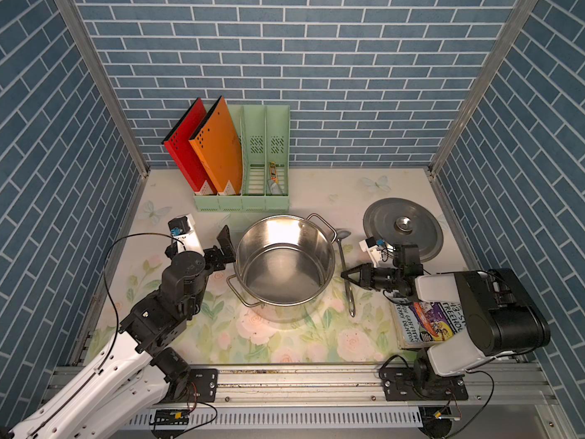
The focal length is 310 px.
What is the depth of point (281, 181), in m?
1.186
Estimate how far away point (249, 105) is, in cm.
104.4
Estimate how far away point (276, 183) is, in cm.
115.8
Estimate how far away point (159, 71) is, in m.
0.949
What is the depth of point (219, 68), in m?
0.945
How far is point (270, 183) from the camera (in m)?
1.157
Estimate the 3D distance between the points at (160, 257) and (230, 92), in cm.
58.3
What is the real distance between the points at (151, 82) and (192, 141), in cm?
28.3
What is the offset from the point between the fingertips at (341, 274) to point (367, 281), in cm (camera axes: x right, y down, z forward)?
4.9, -0.7, -9.6
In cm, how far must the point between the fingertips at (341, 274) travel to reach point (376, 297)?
12.1
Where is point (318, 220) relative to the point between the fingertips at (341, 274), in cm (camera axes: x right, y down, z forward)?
-7.5, -16.3, -4.6
